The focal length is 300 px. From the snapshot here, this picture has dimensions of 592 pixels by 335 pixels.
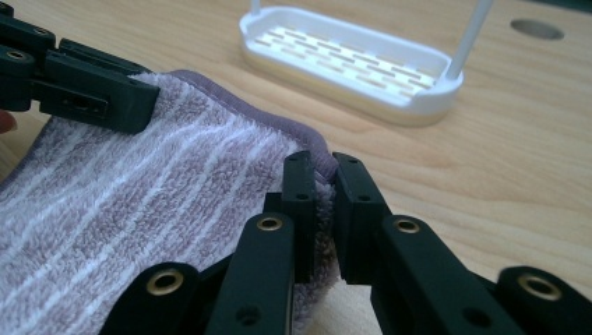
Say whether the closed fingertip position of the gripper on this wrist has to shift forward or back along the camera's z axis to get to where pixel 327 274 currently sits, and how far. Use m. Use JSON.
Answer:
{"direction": "back", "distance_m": 0.022}

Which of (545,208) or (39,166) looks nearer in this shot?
(39,166)

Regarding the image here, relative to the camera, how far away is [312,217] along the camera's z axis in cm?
7.4

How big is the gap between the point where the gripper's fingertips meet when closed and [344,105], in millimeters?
109

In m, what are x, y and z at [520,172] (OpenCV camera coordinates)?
(0.128, 0.003, 0.172)

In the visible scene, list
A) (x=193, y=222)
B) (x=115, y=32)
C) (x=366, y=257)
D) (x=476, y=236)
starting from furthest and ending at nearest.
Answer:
1. (x=115, y=32)
2. (x=476, y=236)
3. (x=193, y=222)
4. (x=366, y=257)

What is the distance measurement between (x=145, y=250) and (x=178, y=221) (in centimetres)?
1.3

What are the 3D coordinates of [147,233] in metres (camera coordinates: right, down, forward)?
(-0.048, 0.022, 0.098)

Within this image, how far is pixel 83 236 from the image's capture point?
98 millimetres

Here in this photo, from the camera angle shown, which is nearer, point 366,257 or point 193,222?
point 366,257

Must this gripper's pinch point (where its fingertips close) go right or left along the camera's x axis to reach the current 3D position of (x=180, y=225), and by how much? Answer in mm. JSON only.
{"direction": "left", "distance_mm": 46}

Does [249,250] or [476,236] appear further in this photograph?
[476,236]

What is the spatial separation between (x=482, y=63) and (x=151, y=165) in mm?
270

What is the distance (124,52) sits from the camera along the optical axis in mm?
245

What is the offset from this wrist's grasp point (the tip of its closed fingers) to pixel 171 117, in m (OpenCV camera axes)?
(-0.060, -0.027, 0.013)

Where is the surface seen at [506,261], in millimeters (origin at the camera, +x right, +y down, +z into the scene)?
(94, 42, 135)

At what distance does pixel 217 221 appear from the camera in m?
0.10

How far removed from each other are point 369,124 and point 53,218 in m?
0.16

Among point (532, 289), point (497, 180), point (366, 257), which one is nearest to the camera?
point (532, 289)

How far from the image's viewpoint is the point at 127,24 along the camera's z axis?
11.01 inches

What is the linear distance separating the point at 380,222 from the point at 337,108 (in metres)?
0.14

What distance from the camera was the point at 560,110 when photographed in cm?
21.4

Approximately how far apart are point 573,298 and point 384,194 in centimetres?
10.7

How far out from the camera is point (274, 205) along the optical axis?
83 mm

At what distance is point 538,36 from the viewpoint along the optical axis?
0.29m

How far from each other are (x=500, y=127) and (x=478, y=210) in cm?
7.8

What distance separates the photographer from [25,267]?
0.09 metres
